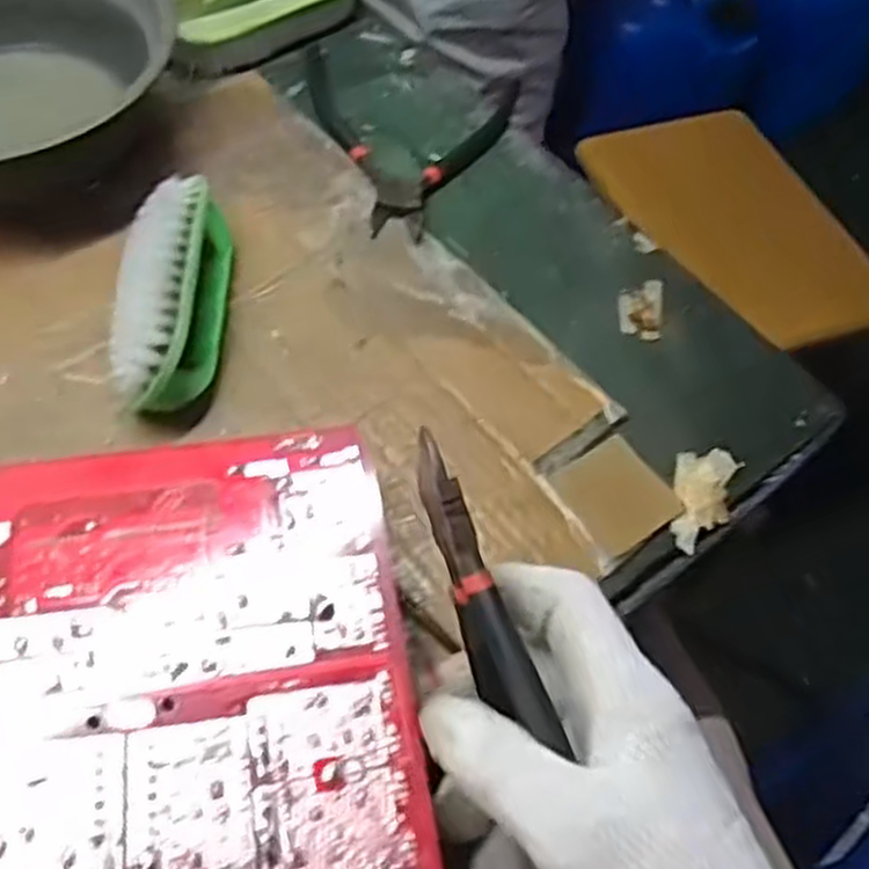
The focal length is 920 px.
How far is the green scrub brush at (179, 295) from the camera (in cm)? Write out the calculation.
Edge pixels: (188, 175), (156, 416)
Physical span parallel to the image plane ≈ 11.3 cm
Span in the image = √((188 - 156)² + (416 - 175)²) = 243 px
Depth = focal length · physical span / span in the image = 920 · 11.3 / 243 = 42.8 cm
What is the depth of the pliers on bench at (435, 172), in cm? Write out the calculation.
Edge pixels: (305, 88), (518, 88)
Physical span parallel to the image plane ≈ 12.0 cm
Span in the image = 518 - 305 = 213 px
Depth = focal length · physical span / span in the image = 920 · 12.0 / 213 = 51.8 cm
